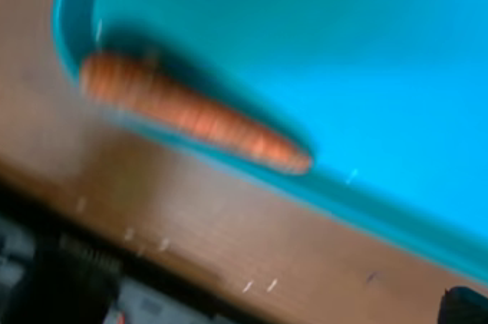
> How would you describe where the carrot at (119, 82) is, relative to the fingers, on all three gripper axes, in cm?
4.5 cm left, then 0.1 cm up, then 13.6 cm forward
